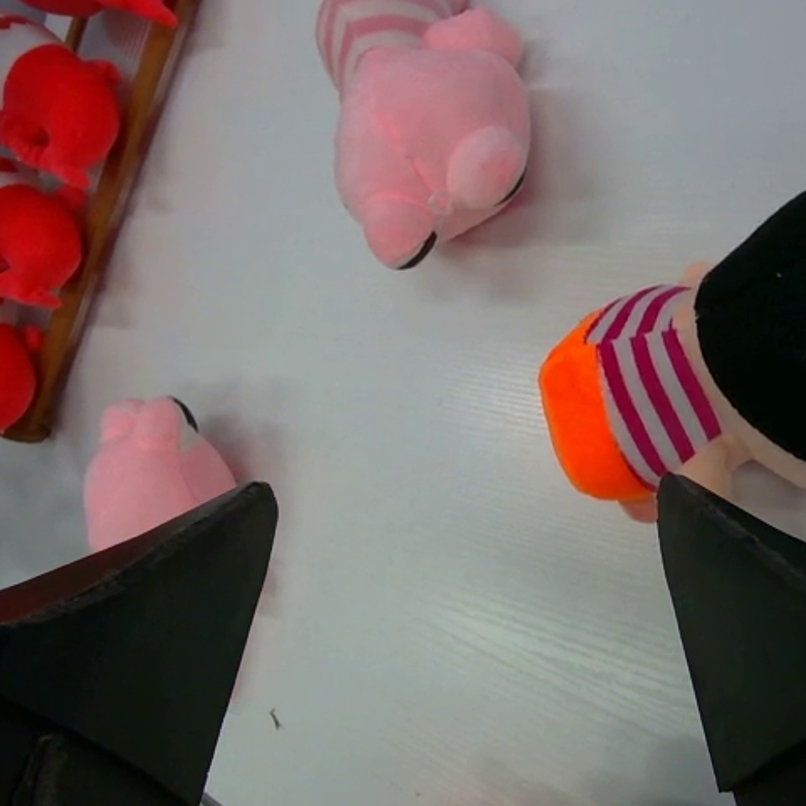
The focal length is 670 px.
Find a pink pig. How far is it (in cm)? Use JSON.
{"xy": [153, 471], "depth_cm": 39.0}
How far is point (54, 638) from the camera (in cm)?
7.4
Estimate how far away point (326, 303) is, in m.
0.43
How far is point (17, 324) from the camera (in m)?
0.59
